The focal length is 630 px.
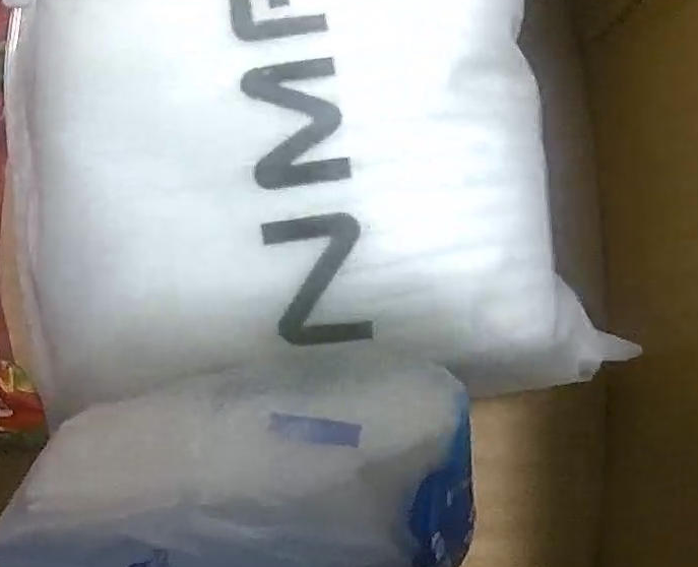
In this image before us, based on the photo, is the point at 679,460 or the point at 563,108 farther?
the point at 563,108

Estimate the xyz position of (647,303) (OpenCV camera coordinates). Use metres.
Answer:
(0.062, 0.001, 0.121)

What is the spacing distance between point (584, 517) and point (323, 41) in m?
0.120

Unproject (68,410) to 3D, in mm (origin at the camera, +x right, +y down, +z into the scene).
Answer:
(-49, 21, 100)

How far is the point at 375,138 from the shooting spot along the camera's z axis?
83 mm

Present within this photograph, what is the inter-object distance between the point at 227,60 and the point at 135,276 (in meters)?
0.034

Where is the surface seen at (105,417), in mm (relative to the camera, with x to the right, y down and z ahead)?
(-35, 18, 83)

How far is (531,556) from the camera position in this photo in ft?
0.451

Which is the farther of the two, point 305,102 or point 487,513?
point 487,513

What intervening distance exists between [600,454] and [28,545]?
0.412 ft

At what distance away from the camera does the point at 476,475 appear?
139 millimetres

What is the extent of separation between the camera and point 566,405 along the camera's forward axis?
14.1 centimetres

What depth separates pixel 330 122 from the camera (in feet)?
0.271

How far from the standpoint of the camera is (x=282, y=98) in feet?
0.272

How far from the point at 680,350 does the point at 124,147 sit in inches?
4.07

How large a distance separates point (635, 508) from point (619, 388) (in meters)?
0.027

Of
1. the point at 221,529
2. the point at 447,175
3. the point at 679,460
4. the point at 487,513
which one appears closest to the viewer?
the point at 221,529

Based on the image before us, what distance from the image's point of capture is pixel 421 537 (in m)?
0.071

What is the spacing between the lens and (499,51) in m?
0.090

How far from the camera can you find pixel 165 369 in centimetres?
8.8

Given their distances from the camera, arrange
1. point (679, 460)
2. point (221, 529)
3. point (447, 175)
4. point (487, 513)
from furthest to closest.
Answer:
1. point (487, 513)
2. point (679, 460)
3. point (447, 175)
4. point (221, 529)

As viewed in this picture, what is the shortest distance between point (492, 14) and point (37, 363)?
0.103 m
